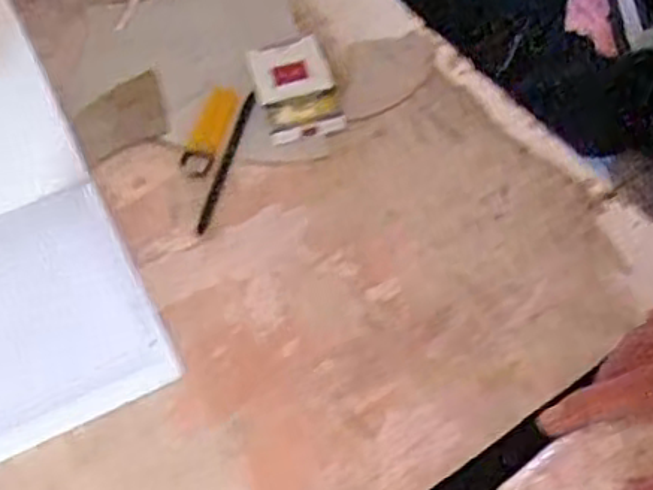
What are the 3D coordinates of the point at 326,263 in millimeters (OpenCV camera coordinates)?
(0, 13, 635)

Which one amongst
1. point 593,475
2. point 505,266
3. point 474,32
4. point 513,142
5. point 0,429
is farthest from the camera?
point 474,32

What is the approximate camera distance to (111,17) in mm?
779

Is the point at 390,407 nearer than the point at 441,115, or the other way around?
the point at 390,407

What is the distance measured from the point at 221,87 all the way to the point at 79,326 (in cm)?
22.4

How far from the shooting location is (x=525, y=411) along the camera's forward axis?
1.826ft

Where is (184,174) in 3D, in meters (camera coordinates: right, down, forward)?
(-0.108, -0.054, 0.682)

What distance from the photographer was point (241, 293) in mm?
624

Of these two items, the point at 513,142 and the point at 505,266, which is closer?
the point at 505,266

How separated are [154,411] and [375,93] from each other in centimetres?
30.6

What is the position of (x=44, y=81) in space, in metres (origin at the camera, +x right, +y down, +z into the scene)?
(-0.217, -0.126, 0.692)

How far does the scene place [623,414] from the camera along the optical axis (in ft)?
1.49

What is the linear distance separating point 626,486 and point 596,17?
1407 mm

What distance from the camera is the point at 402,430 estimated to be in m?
0.56

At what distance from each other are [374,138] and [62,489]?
0.34 m

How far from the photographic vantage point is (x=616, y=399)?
0.46 meters

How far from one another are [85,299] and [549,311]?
12.37 inches

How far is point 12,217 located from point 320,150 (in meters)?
0.23

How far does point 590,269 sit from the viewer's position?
62.2cm

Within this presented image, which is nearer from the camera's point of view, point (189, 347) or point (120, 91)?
point (189, 347)

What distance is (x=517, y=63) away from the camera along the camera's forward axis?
1.83 meters

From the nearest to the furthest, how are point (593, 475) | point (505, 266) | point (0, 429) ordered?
1. point (593, 475)
2. point (0, 429)
3. point (505, 266)

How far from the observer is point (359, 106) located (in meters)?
0.71
